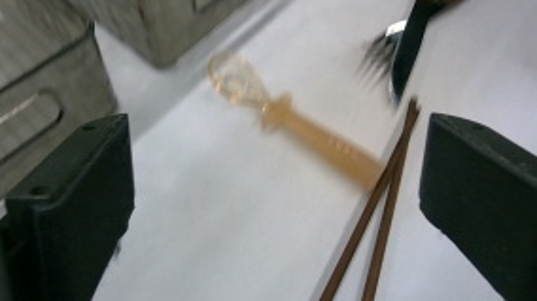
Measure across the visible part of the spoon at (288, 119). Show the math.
True size ≈ 13.5 cm
Edge pixels: (210, 60), (372, 183)
Size in the image = √((372 - 210)² + (183 - 60)²) = 203 px
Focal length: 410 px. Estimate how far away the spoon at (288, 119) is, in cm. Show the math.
Distance = focal length × true size / size in the image = 410 × 13.5 / 203 = 27.3 cm
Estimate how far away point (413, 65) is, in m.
0.290
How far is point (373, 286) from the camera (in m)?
0.215
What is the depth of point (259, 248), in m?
0.225
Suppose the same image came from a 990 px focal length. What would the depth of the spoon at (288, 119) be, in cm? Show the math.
Distance = focal length × true size / size in the image = 990 × 13.5 / 203 = 65.8 cm
